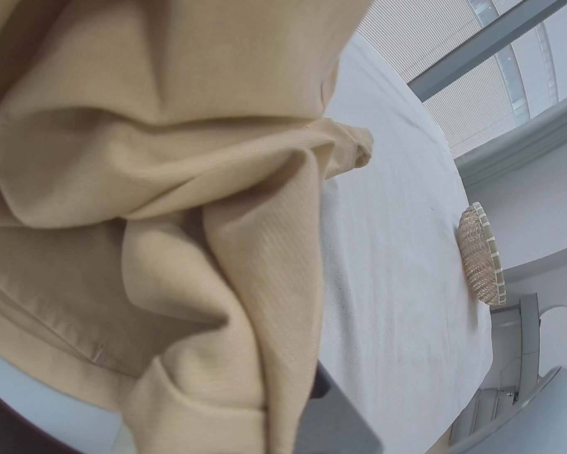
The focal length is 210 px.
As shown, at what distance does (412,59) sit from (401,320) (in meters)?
1.433

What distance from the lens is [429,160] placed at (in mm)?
524

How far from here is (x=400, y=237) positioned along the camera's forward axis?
27.0 centimetres

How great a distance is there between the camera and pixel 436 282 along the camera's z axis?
321mm

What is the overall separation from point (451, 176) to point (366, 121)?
2.336 feet

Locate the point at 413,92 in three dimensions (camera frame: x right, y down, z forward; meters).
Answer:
(0.839, -0.807, 1.074)

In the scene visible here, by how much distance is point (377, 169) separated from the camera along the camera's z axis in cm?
28.1

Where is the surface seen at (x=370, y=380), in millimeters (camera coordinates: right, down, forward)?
(83, 142, 170)

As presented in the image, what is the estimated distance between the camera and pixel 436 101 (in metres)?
1.082

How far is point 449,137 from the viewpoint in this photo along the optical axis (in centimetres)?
130.6

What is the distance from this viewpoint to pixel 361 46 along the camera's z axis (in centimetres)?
58.2

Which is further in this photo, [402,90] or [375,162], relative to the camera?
[402,90]

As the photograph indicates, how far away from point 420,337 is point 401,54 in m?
1.399

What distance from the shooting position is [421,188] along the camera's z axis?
386mm

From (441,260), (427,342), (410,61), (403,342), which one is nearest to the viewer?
(403,342)

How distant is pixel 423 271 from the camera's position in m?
0.294

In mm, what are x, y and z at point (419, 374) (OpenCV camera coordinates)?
(182, 197, 229)

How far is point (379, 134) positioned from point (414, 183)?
116mm

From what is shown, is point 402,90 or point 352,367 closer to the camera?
point 352,367

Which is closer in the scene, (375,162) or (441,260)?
(375,162)

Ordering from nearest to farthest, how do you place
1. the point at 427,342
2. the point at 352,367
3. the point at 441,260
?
the point at 352,367, the point at 427,342, the point at 441,260

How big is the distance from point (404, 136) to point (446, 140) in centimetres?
120.1

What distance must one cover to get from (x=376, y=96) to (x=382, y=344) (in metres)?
0.464
